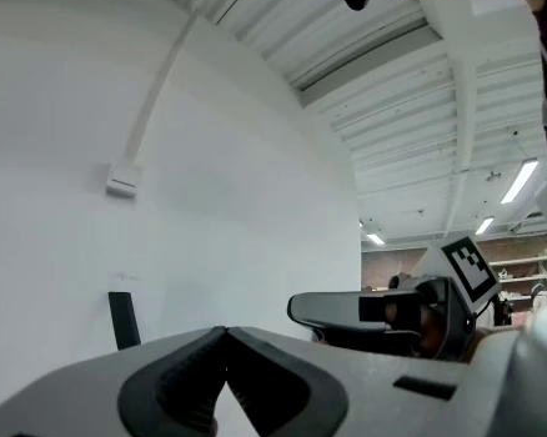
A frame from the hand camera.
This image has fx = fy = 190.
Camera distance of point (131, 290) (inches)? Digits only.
15.4
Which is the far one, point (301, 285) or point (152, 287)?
point (301, 285)
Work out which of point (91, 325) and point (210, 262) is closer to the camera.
point (91, 325)
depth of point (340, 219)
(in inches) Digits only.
63.0
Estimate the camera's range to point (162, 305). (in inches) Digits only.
17.6
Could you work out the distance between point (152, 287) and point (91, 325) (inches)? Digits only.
7.8
